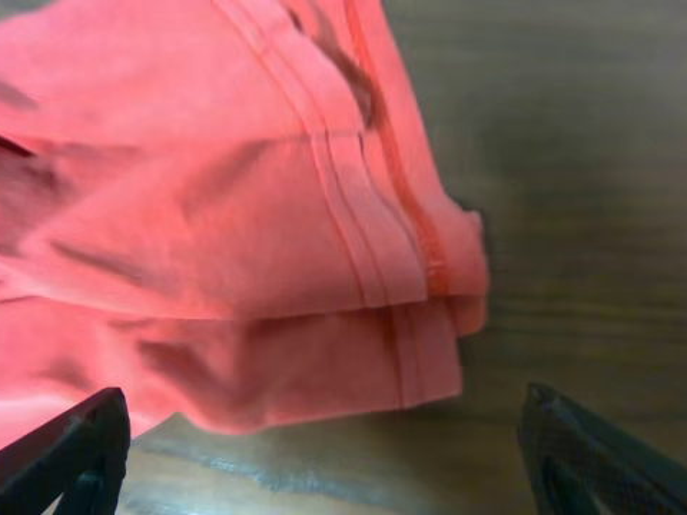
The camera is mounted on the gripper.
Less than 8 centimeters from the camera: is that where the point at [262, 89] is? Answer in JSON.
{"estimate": false}
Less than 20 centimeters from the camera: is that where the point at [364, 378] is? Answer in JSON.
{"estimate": true}
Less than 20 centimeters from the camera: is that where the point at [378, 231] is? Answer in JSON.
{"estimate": true}
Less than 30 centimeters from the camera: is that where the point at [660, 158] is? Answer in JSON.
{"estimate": true}
